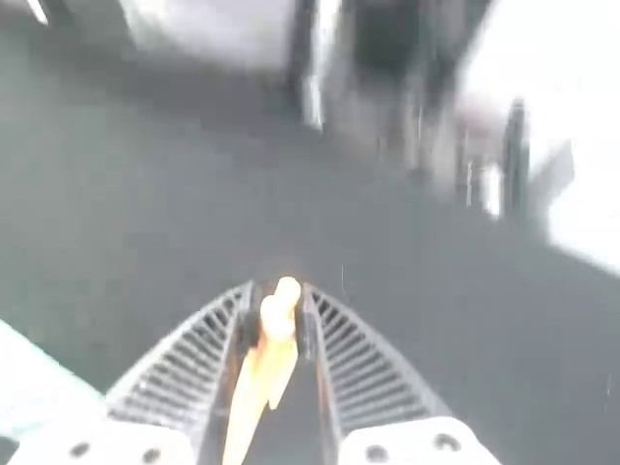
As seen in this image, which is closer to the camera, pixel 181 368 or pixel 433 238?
pixel 181 368

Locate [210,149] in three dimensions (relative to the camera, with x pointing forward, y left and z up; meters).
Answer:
(0.474, 0.106, 0.089)

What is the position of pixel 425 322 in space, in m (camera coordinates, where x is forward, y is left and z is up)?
(0.402, -0.104, -0.080)

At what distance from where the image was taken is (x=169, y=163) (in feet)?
1.487

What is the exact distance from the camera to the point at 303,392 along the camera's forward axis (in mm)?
344

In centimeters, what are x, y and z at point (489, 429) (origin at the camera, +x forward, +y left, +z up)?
(35.7, -14.2, -15.5)

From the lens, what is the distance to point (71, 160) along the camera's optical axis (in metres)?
0.434

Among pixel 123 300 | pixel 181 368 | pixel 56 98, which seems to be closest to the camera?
pixel 181 368

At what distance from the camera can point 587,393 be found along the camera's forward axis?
389 millimetres

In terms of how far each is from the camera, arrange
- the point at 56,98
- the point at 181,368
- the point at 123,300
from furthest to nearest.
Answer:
the point at 56,98 > the point at 123,300 > the point at 181,368

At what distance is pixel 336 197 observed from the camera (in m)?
0.466

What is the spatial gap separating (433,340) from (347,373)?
318 mm

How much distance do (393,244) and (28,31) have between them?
19.65 inches

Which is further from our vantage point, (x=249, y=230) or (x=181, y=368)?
(x=249, y=230)

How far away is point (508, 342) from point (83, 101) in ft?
1.617

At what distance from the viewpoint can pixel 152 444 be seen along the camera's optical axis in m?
0.073

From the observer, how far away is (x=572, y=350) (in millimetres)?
411

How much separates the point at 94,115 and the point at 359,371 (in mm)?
470

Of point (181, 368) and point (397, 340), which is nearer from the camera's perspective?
point (181, 368)

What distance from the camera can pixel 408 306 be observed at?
40.8 cm

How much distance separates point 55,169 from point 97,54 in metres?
0.184

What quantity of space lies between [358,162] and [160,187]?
214mm

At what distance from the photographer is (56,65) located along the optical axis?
0.505 meters
